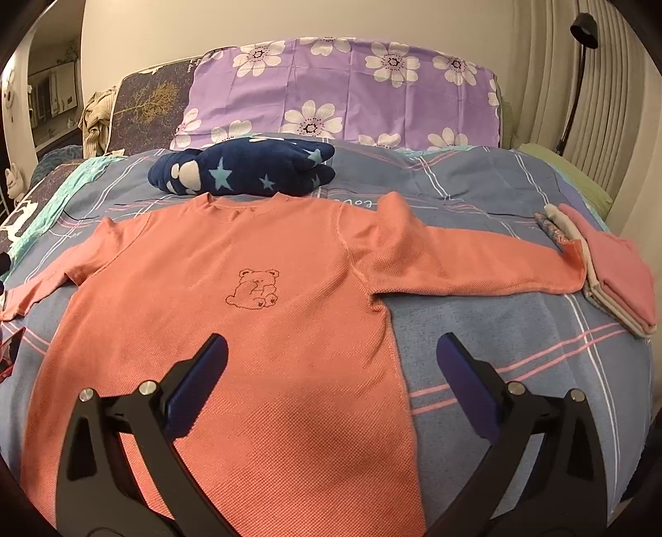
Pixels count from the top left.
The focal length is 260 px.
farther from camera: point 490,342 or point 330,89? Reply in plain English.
Point 330,89 is deeper.
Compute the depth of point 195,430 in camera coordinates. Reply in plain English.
Around 12.5 centimeters.
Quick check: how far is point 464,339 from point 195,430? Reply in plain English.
22.4 centimeters or so.
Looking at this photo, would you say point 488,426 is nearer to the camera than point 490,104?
Yep.
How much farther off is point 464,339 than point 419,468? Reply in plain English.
Just about 7.4 centimeters.
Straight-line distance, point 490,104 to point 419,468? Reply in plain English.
Roughly 133.9 centimeters in a straight line.
